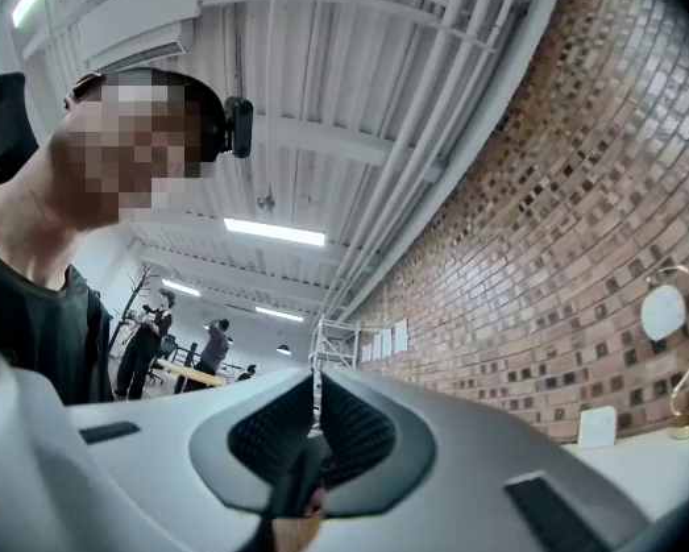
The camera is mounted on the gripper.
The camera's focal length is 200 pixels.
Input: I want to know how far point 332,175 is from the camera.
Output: 1.880 m
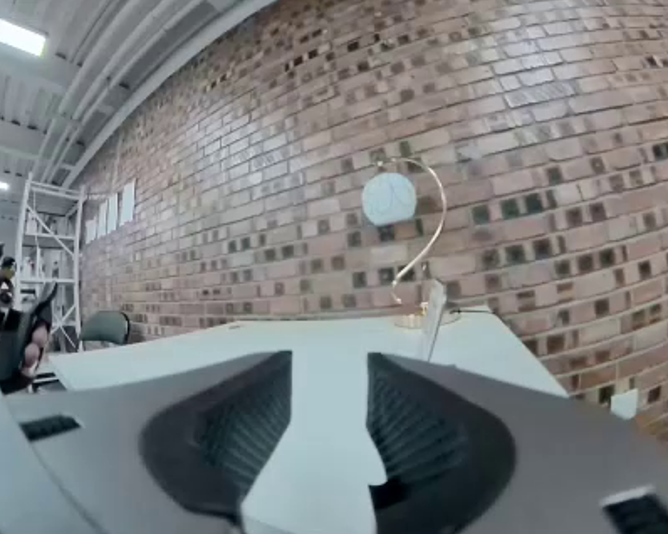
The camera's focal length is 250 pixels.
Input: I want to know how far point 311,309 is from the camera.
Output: 0.807 m
